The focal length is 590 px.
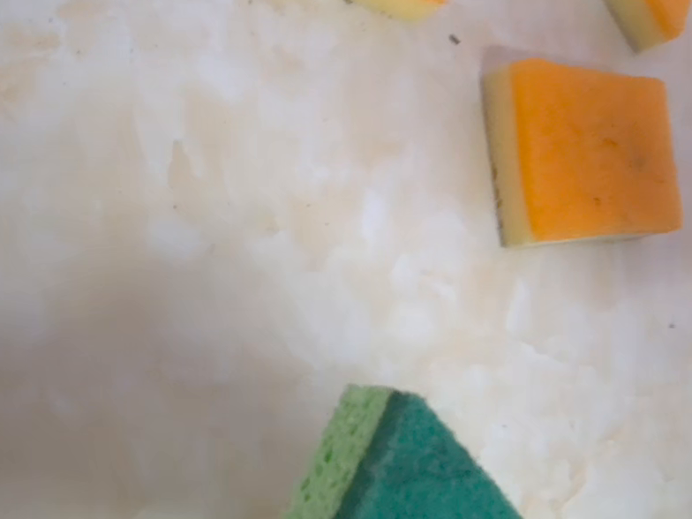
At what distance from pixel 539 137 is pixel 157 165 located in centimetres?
15.6

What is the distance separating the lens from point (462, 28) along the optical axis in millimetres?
266

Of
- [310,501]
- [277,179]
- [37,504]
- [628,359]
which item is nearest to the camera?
[310,501]

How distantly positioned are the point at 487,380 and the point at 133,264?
0.490ft

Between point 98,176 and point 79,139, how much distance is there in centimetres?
1.0

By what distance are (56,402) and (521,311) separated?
0.191 meters

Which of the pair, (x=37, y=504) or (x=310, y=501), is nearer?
(x=310, y=501)

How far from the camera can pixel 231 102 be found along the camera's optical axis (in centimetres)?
19.1

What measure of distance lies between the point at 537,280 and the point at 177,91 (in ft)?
0.563

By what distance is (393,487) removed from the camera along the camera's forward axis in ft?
0.333

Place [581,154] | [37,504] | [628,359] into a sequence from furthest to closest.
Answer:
[628,359], [581,154], [37,504]

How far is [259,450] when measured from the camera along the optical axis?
17.5 centimetres

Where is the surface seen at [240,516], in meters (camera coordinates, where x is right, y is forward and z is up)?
(-0.032, 0.166, -0.072)

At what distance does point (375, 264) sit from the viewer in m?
0.216

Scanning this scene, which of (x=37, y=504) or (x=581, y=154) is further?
(x=581, y=154)

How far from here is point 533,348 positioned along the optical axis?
26.4 centimetres

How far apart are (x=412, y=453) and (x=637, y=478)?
0.247 metres

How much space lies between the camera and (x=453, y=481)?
11.3cm

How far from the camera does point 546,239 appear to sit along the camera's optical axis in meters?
0.250

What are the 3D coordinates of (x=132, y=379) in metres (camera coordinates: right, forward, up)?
(-0.059, 0.156, -0.031)

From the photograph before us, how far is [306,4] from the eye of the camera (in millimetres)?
216

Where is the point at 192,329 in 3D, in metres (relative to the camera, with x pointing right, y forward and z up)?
(-0.046, 0.169, -0.020)

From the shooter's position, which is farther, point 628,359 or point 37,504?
point 628,359
